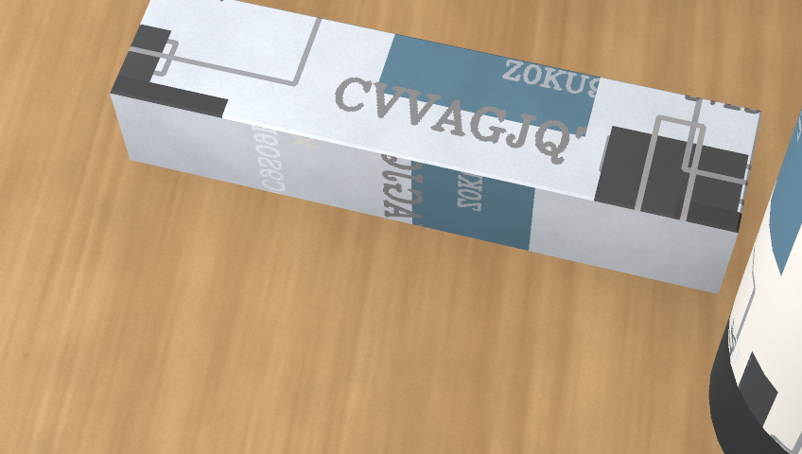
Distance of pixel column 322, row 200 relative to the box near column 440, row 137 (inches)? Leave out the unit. 2.2
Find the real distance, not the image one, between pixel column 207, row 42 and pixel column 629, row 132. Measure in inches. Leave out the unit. 5.6
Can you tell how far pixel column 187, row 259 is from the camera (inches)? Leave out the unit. 21.4
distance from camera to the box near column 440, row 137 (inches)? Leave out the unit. 20.3
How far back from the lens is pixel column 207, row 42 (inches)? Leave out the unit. 21.1
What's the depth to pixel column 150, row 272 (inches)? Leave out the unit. 21.3
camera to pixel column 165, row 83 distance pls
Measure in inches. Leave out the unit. 20.8
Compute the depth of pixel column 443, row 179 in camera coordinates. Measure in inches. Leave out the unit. 20.4
